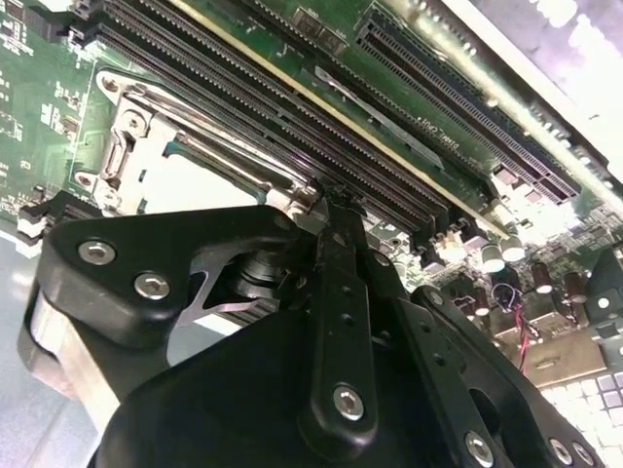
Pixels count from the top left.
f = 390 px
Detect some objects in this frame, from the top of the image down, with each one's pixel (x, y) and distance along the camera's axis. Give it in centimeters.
- green computer motherboard: [348, 59], 11.6 cm
- green RAM module: [457, 166], 13.2 cm

